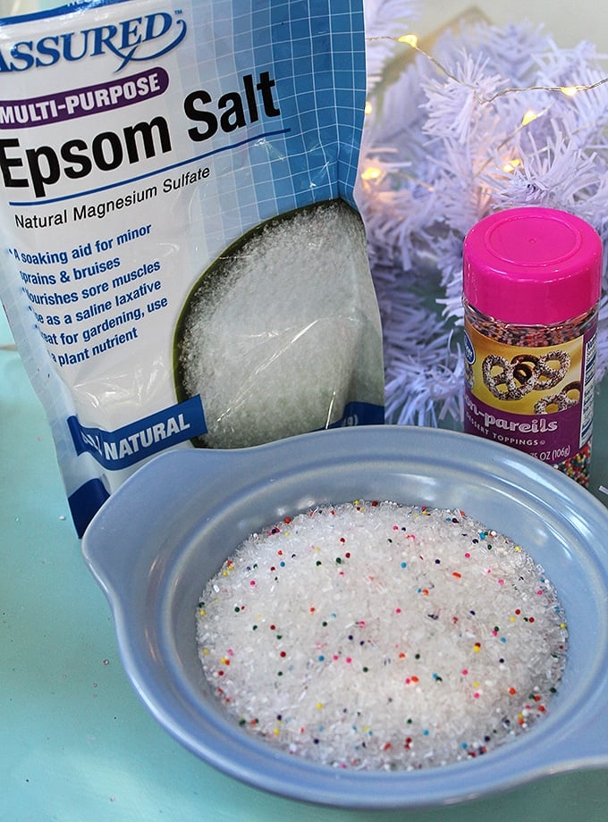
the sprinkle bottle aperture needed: 4.7 cm
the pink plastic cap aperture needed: 4.9 cm
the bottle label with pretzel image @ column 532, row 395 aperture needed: 5.6 cm
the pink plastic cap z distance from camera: 55.8 cm
